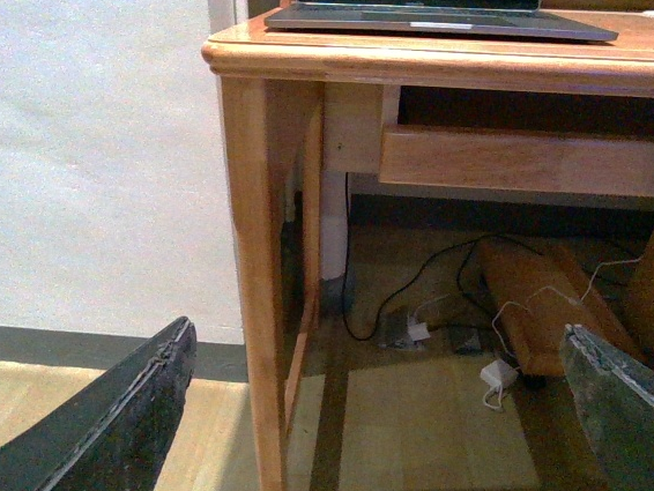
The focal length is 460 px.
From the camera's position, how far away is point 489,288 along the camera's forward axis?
1.16m

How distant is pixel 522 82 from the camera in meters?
0.33

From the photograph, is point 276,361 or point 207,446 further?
point 207,446

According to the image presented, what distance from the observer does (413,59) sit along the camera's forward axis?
327 millimetres

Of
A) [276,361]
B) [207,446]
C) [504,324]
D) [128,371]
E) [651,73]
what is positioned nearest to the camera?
[128,371]

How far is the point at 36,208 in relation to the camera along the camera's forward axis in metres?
0.79

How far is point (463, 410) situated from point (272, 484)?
44.4 centimetres

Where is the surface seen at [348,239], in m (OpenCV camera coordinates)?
(0.050, -0.014, 1.078)

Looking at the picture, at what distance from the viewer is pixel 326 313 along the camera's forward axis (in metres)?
1.14

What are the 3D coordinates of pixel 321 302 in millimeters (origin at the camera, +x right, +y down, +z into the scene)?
(-12, 137, 1118)

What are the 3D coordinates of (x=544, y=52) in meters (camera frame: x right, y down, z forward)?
(0.161, -0.143, 0.334)

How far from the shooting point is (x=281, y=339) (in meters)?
0.55

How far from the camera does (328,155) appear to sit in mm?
896

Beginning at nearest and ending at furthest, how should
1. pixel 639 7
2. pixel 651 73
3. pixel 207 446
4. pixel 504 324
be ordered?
1. pixel 651 73
2. pixel 639 7
3. pixel 207 446
4. pixel 504 324

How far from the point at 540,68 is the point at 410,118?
10.0cm

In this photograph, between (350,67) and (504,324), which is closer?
(350,67)

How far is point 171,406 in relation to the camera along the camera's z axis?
0.292ft

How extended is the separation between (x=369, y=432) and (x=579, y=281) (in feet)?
2.14

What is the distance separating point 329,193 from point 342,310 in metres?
0.31

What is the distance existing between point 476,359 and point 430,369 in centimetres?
11.4

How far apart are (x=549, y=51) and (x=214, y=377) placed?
34.12 inches

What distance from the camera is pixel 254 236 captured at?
1.445 ft

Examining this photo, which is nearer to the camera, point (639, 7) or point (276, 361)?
point (276, 361)
